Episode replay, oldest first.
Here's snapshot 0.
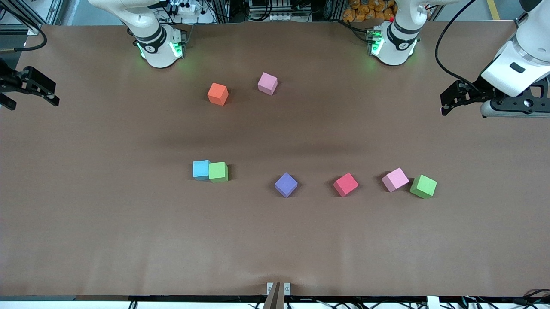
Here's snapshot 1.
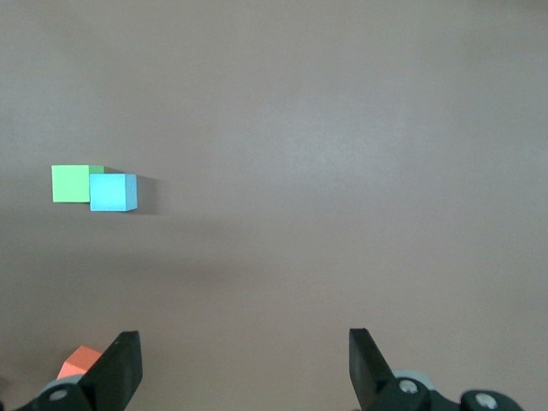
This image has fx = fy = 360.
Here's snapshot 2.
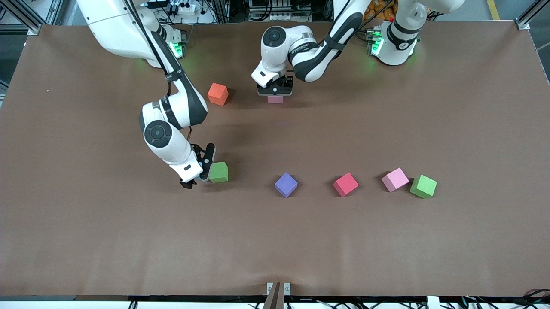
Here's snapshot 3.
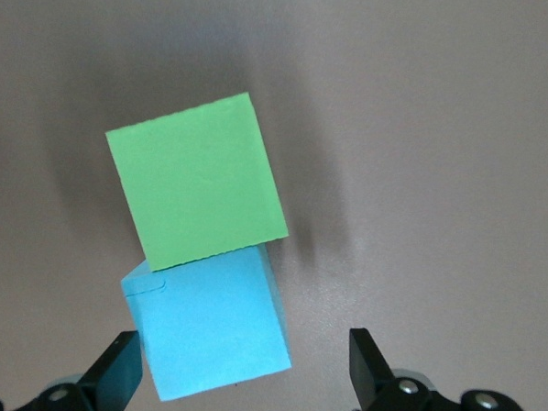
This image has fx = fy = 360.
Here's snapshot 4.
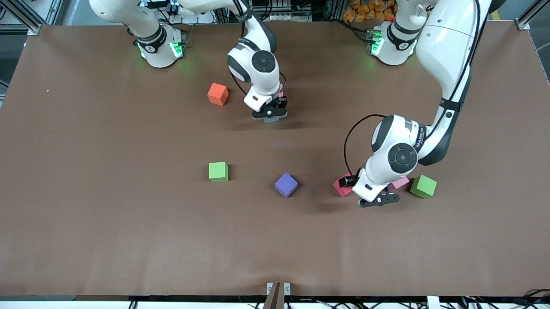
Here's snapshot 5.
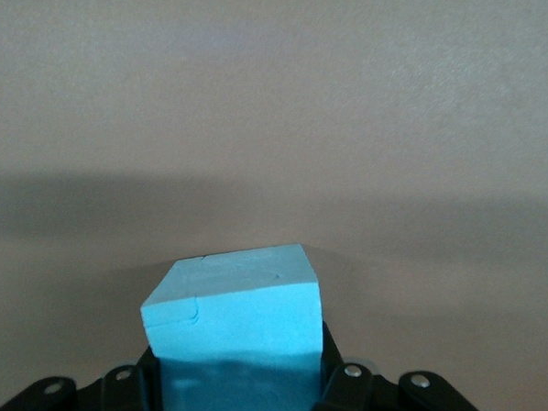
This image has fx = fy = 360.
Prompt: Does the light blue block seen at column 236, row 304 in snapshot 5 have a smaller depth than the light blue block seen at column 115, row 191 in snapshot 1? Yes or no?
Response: yes

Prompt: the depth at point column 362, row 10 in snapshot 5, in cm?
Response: approximately 15.6 centimeters

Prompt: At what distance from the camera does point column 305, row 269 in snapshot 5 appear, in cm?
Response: approximately 13.0 centimeters

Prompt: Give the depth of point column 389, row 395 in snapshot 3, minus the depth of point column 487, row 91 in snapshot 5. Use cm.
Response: -6.1 centimeters

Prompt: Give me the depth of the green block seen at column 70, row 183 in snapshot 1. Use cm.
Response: approximately 57.0 centimeters

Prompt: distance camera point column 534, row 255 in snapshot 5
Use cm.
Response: approximately 17.8 centimeters

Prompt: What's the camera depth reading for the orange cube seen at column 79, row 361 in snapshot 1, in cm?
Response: approximately 61.7 centimeters

